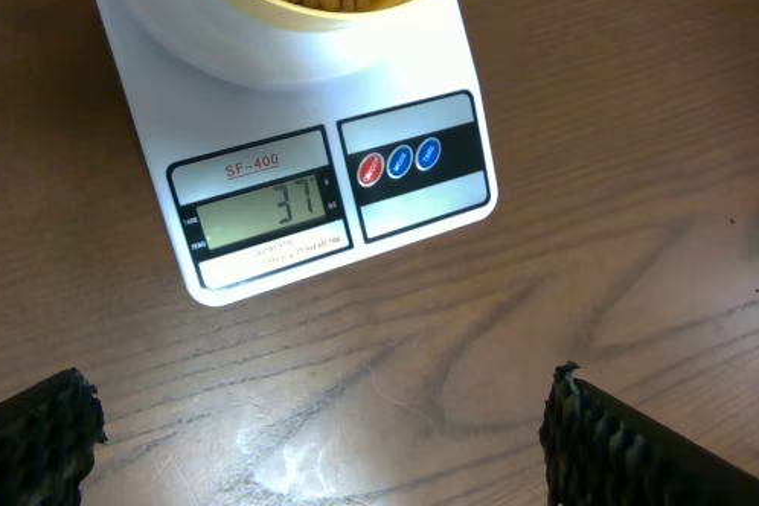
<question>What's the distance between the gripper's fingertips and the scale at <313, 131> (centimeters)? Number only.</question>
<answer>13.7</answer>
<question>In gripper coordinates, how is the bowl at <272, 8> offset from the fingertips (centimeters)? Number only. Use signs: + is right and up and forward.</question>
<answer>-1.5, 6.7, 8.9</answer>
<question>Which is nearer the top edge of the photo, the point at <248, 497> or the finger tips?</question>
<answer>the finger tips</answer>
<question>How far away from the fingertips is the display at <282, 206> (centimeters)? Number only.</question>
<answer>12.4</answer>
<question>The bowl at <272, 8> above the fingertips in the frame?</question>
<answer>yes</answer>
